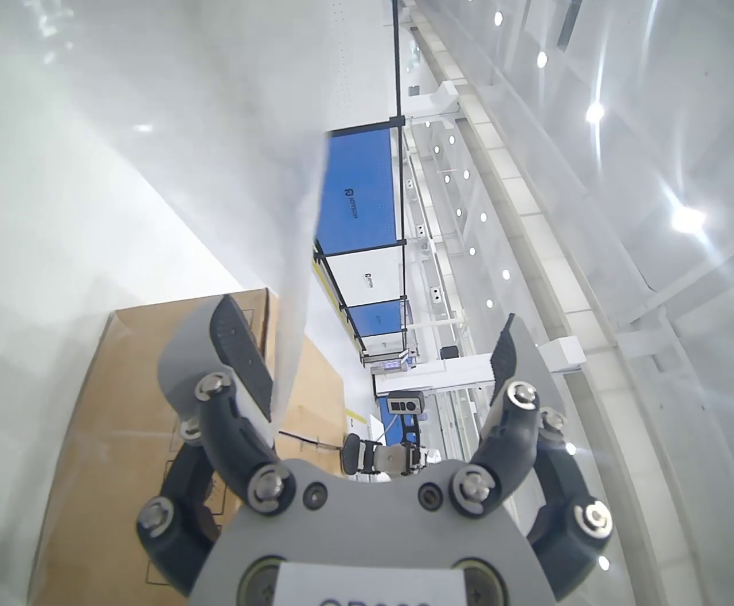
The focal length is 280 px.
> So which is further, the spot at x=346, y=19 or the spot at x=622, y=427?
The spot at x=622, y=427.
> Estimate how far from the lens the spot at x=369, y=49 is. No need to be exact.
1.6m.
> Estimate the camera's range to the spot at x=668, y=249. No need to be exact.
3.2m.
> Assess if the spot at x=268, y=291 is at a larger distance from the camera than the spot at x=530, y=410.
Yes.
